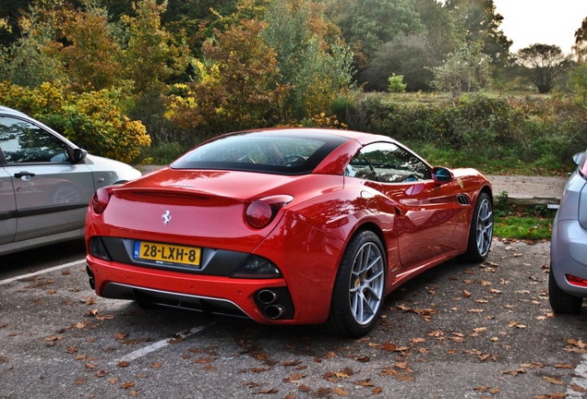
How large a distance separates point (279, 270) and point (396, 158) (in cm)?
202

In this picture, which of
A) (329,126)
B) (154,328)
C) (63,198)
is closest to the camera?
(154,328)

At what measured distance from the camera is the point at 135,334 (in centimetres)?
475

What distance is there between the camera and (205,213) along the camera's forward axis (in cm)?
426

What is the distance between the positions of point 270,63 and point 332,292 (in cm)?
1449

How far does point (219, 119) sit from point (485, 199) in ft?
39.2

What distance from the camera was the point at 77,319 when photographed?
5141mm

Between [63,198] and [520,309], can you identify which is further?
[63,198]

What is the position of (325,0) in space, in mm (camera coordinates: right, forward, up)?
(2401, 51188, 14999)

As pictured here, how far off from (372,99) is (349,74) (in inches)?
116

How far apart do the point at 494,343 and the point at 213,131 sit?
14.8m

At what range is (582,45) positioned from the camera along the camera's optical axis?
34.3m

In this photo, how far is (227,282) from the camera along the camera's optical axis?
13.6ft

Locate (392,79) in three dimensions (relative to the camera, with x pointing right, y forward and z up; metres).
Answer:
(5.05, 34.53, 6.08)

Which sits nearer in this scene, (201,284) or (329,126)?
(201,284)

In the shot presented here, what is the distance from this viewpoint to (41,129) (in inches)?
277

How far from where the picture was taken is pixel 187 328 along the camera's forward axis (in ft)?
16.1

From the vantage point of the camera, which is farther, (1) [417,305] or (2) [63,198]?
(2) [63,198]

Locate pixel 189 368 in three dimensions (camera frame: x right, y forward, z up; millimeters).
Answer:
(-627, 4102, -1018)

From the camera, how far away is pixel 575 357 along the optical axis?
4340 mm

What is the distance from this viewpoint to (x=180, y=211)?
4332 millimetres

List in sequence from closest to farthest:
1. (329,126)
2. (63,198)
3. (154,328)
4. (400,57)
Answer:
(154,328)
(63,198)
(329,126)
(400,57)

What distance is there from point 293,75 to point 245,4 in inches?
601
